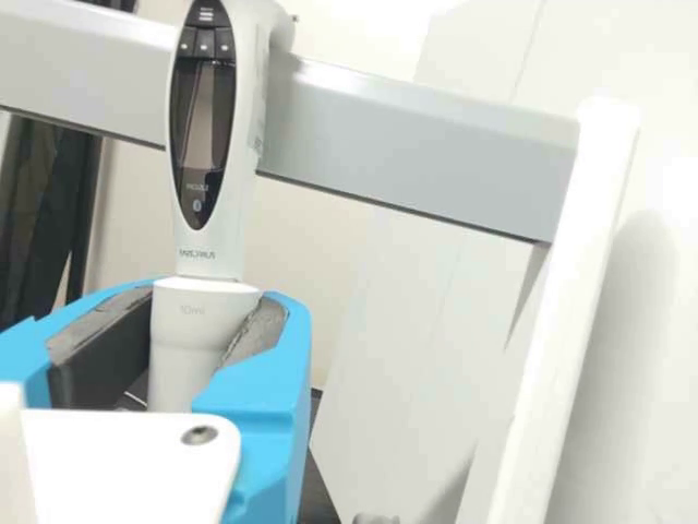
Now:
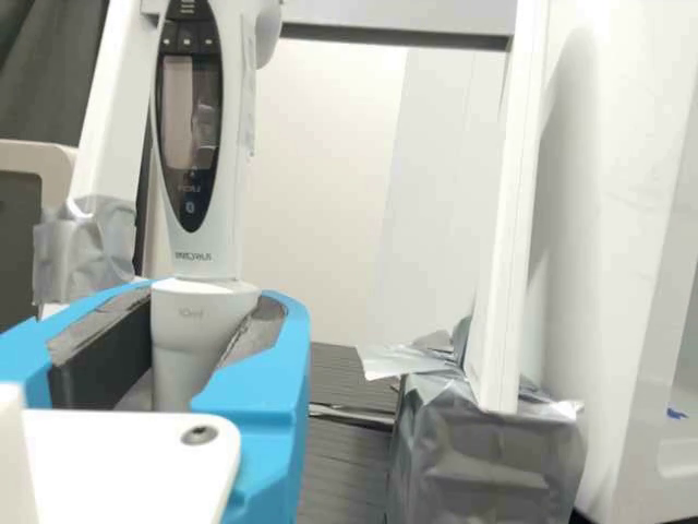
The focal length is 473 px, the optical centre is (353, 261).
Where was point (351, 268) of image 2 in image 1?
[325, 270]
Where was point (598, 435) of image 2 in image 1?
out of view
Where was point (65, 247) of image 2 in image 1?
out of view
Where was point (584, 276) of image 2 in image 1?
out of view
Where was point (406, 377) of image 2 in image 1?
out of view
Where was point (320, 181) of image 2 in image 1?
hidden
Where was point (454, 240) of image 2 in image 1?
[426, 401]
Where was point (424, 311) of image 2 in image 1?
[379, 462]
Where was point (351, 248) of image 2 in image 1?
[328, 249]
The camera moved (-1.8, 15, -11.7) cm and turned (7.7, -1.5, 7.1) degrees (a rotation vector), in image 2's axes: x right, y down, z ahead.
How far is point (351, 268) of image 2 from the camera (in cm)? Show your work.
Match in image 1: (325, 270)
Lens distortion: small
With the camera's turn undone = (325, 270) rotated by (-7.7, 1.5, -7.1) degrees = (342, 337)
Parallax in y = 337 - 268 = 69 px
Pixels from centre = 337 - 261 = 76 px
Depth = (focal length * move down - pixels from centre * move ahead) / parallax = (473 * 15 - 76 * (-11.7)) / 69 = (7095 - (-889.2)) / 69 = 7984.2 / 69 = 115.7 cm
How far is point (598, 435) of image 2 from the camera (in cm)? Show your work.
Match in image 1: out of view, so can't triangulate
Depth ~ 29.6 cm
